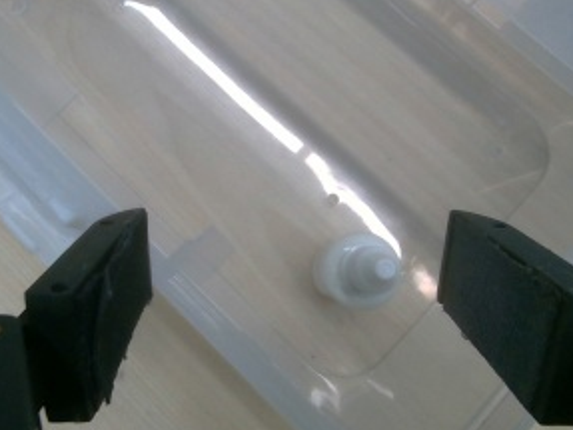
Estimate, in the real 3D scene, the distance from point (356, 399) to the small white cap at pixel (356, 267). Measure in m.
I'd say 0.064 m.
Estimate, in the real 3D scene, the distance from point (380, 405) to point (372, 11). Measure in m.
I'd say 0.210 m.
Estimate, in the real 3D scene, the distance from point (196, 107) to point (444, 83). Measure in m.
I'd say 0.136 m.
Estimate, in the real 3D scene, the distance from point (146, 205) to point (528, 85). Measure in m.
I'd say 0.217 m.
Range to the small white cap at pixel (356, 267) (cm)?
22.6 cm, roughly.
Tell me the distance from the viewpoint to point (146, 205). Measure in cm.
Somewhere near 22.4 cm.
